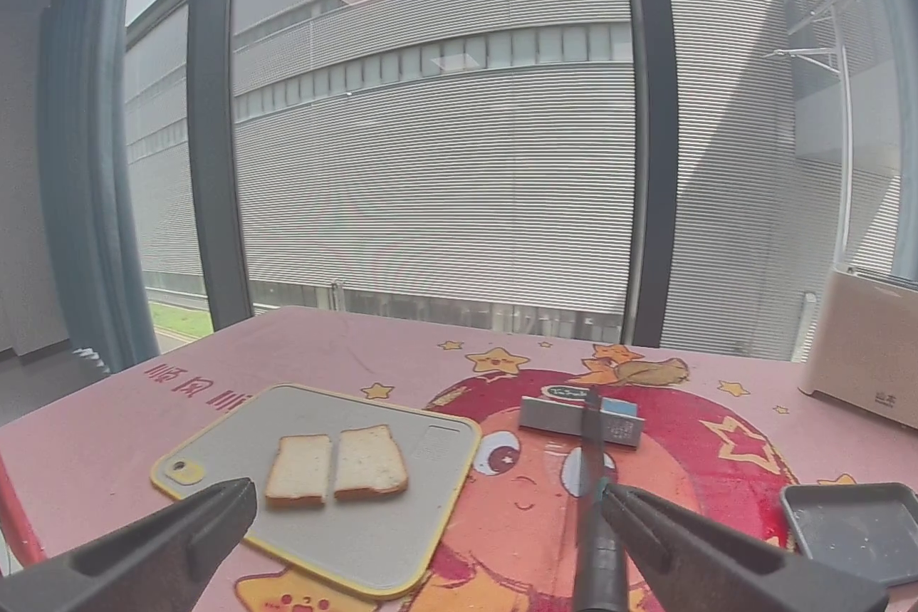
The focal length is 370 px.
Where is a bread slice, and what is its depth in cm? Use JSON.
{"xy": [372, 471], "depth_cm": 27.5}
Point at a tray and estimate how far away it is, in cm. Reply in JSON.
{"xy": [372, 546], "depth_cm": 21.6}
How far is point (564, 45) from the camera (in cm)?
74.6
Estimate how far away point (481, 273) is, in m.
1.012
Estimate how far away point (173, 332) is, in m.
1.758
